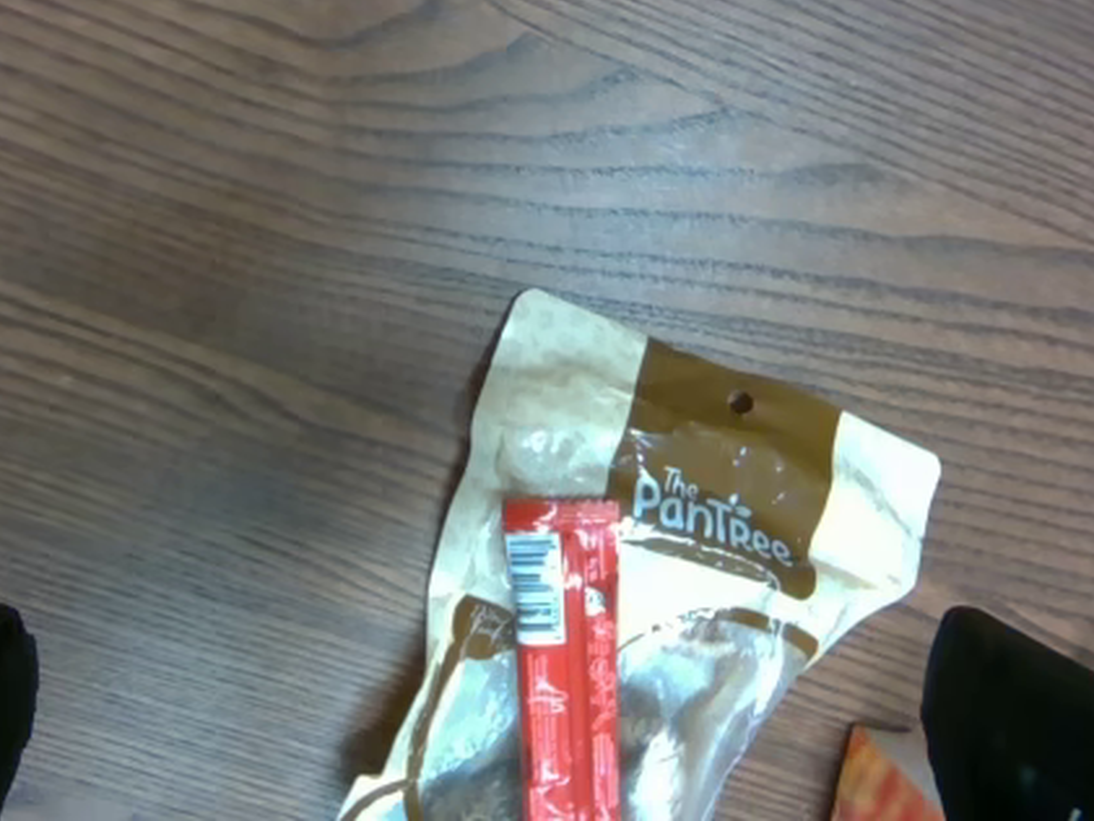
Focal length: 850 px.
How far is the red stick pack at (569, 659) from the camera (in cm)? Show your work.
True size ≈ 2.7 cm
Edge pixels: (521, 659), (614, 659)
Apparent size = 614 - 521 = 93 px
Depth = focal length * true size / apparent size = 850 * 2.7 / 93 = 24.7 cm
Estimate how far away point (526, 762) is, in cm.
24.9
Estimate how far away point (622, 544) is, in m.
0.25
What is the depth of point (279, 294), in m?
0.26
